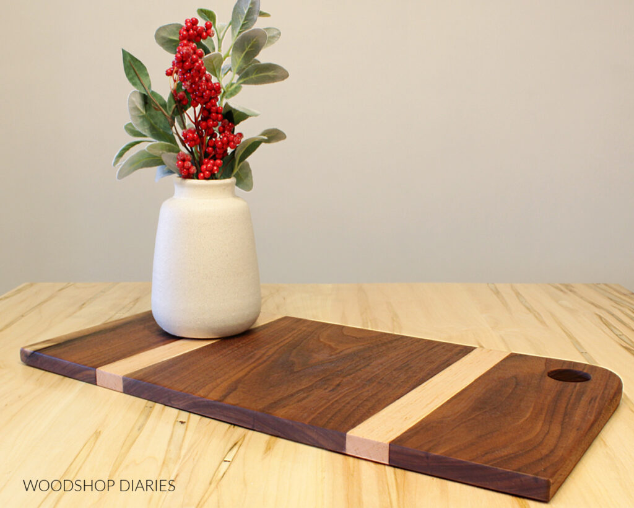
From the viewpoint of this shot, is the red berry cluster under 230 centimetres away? yes
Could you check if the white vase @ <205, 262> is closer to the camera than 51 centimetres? no
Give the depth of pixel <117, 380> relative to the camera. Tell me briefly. Relative to the camera, pixel <117, 380> sits at a depth of 103.5 centimetres.
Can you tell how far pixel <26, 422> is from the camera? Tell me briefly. The camera is separated from pixel <26, 422> by 95.9 centimetres.
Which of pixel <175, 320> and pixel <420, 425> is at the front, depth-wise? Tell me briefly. Looking at pixel <175, 320> and pixel <420, 425>, what sits nearer the lens is pixel <420, 425>.
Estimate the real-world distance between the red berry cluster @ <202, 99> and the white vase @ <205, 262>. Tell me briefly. The distance from the red berry cluster @ <202, 99> to the white vase @ <205, 262> is 18.4 centimetres.
